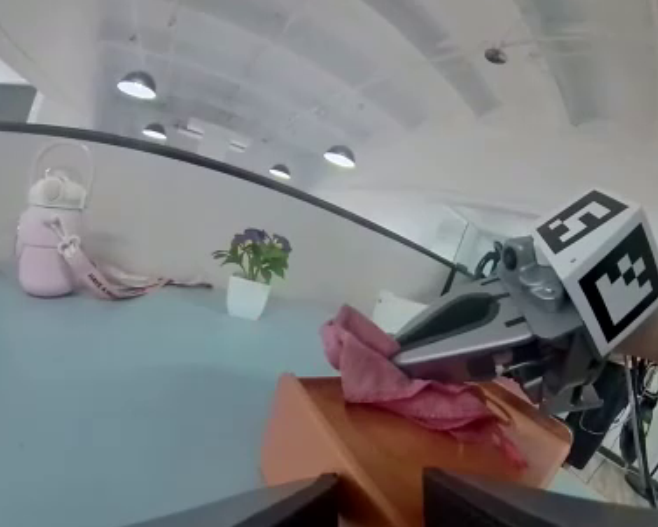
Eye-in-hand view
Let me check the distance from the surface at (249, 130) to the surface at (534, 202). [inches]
208.5
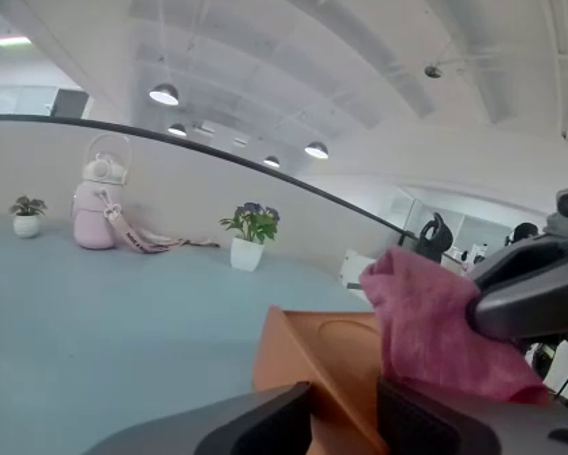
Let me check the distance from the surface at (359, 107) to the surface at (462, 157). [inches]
89.0
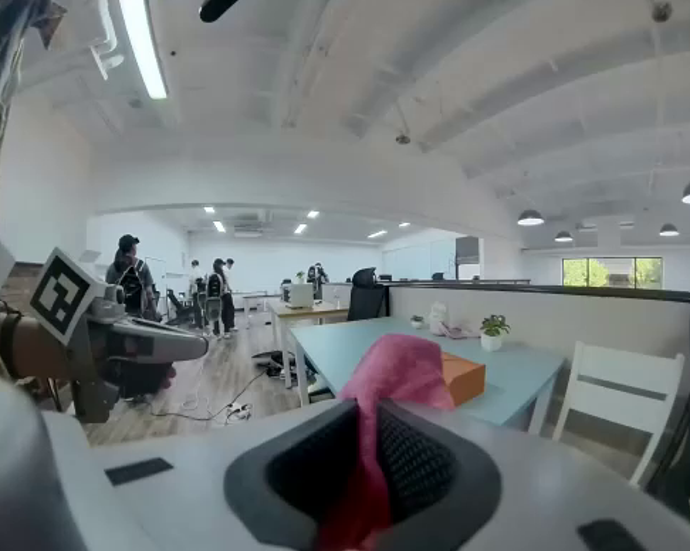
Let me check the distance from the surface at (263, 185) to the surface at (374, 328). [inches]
111.0
